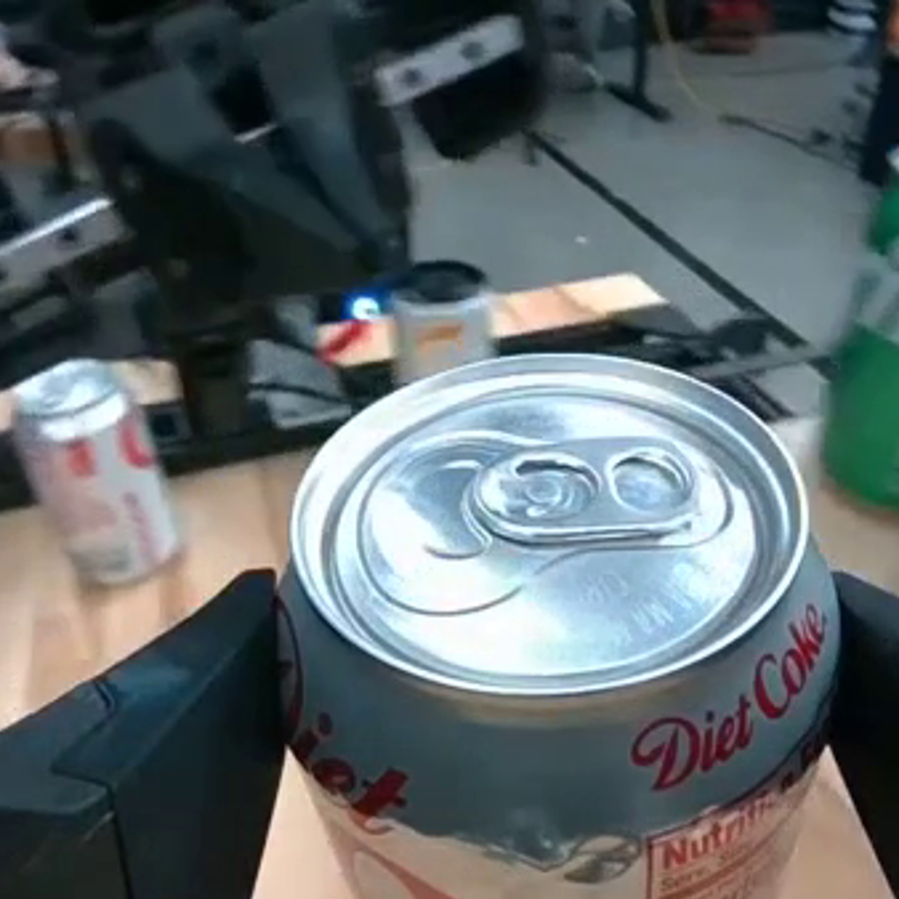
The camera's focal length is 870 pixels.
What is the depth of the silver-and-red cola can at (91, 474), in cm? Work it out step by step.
True size ≈ 6.5 cm
Edge pixels: (36, 496), (152, 450)
Size in pixels = √((152 − 36)² + (496 − 450)²) = 125 px
Distance = focal length × true size ÷ size in pixels = 870 × 6.5 ÷ 125 = 45.2 cm
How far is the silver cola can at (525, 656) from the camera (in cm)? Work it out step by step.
True size ≈ 5.5 cm
Edge pixels: (285, 656), (836, 656)
Size in pixels = 836 − 285 = 551 px
Distance = focal length × true size ÷ size in pixels = 870 × 5.5 ÷ 551 = 8.7 cm
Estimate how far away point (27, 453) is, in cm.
45.8
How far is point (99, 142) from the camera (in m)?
0.198
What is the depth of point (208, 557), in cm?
53.8
